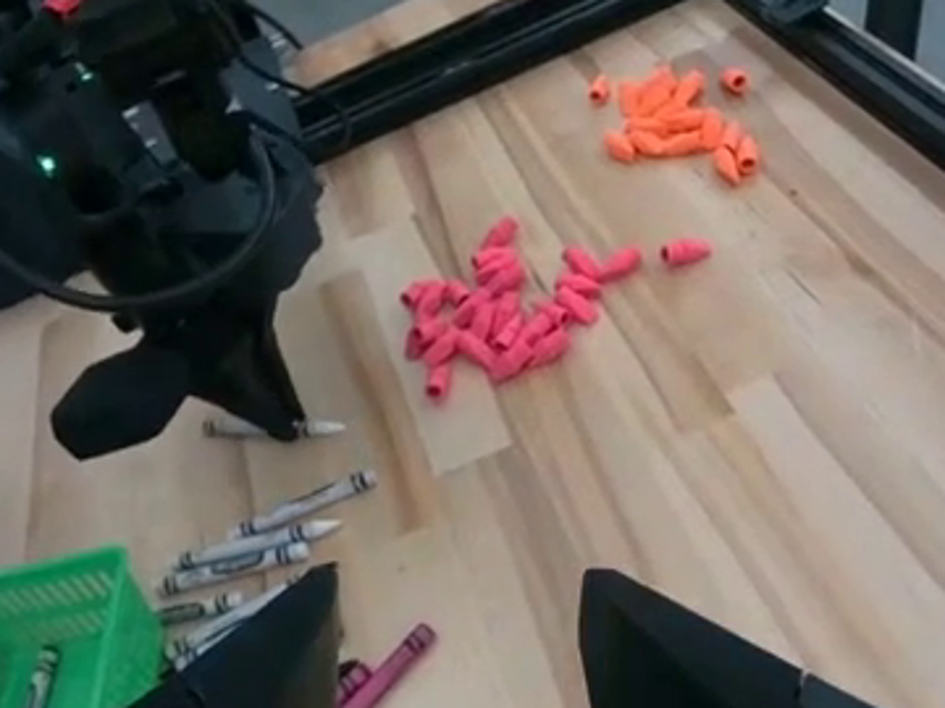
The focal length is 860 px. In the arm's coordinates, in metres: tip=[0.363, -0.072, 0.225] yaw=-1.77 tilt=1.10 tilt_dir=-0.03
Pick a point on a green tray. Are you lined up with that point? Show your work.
Green tray: at (64, 604)
Going straight down, the gripper lands: below the picture
Offset right in the picture ≈ -0.237 m
Offset up in the picture ≈ 0.154 m
Picture right, in the arm's axes = (cos(yaw), sin(yaw)) = (cos(-1.77), sin(-1.77)) = (-0.198, -0.980)
Picture up, in the arm's axes = (-sin(yaw), cos(yaw)) = (0.980, -0.198)
Move = offset right × picture right + offset up × picture up = -0.237 × (-0.198, -0.980) + 0.154 × (0.980, -0.198) = (0.198, 0.202) m
New position = tip + move = (0.363, -0.072) + (0.198, 0.202) = (0.561, 0.130) m
Distance to move = √(0.198² + 0.202²) = 0.283 m
Lined up (within 0.02 m)? 0.283 ≥ 0.02, so no
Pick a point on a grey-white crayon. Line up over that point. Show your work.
Grey-white crayon: at (345, 489)
Going straight down, the gripper lands: below the picture
Offset right in the picture ≈ -0.107 m
Offset up in the picture ≈ 0.211 m
Picture right, in the arm's axes = (cos(yaw), sin(yaw)) = (cos(-1.77), sin(-1.77)) = (-0.198, -0.980)
Picture up, in the arm's axes = (-sin(yaw), cos(yaw)) = (0.980, -0.198)
Move = offset right × picture right + offset up × picture up = -0.107 × (-0.198, -0.980) + 0.211 × (0.980, -0.198) = (0.228, 0.063) m
New position = tip + move = (0.363, -0.072) + (0.228, 0.063) = (0.591, -0.009) m
Distance to move = √(0.228² + 0.063²) = 0.237 m
Lined up before moving (within 0.02 m)? 0.237 ≥ 0.02, so no
